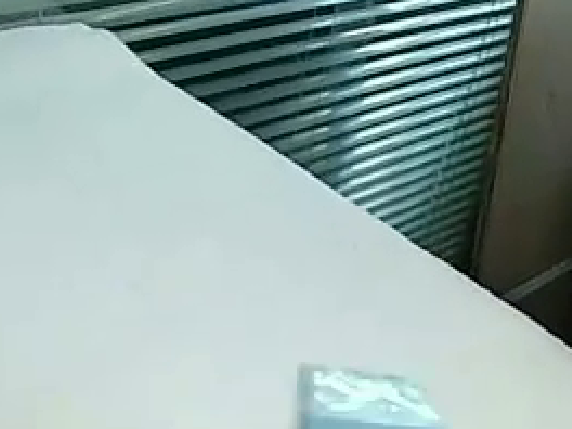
Q: Tell me the distance between the camera and the point at [133, 167]. (in metres) Roughly is fine.
A: 0.55 m, roughly.
Q: How far back from the lens is the point at [163, 358]? (in metres) Roughly is fine.
A: That's 0.43 m.
Q: I'd like the distance from the camera to the point at [22, 178]. (in metres) Roughly is fine.
A: The depth is 0.52 m.
Q: Please report the distance between the lens and the point at [81, 297]. (in metres) Roughly is fine.
A: Its depth is about 0.45 m.
Q: How much distance lies between the point at [128, 319] and the point at [70, 57], point to point? (in metres) Roughly is fine.
A: ~0.26 m
Q: what is distance of the point at [128, 319] to the camera
(in metres) Roughly is fine.
A: It's 0.44 m away.
Q: i need the depth for the point at [70, 57]
(in metres) Roughly is fine.
A: Somewhere near 0.64 m.
Q: Depth estimate for the point at [334, 280], please. (in metres) Roughly is fine.
A: It's about 0.49 m away.
